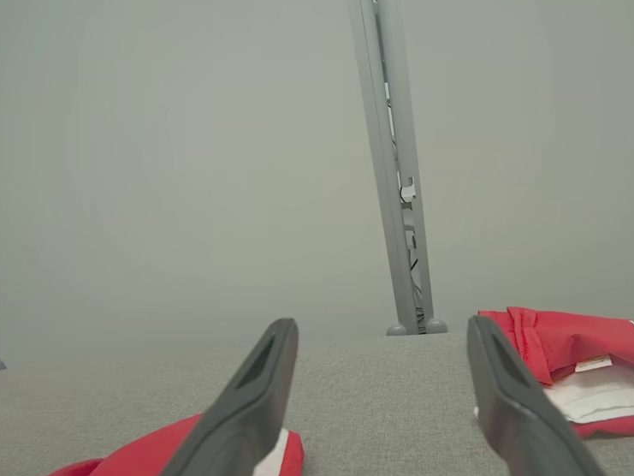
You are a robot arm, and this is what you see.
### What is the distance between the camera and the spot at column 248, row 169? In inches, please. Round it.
Roughly 30 in

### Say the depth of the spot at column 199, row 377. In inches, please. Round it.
Roughly 18 in

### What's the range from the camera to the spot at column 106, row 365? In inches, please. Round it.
Roughly 22 in

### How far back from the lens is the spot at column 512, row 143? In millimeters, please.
Roughly 633 mm

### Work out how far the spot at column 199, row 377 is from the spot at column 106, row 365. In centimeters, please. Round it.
Roughly 17 cm

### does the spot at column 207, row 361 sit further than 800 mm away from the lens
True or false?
False

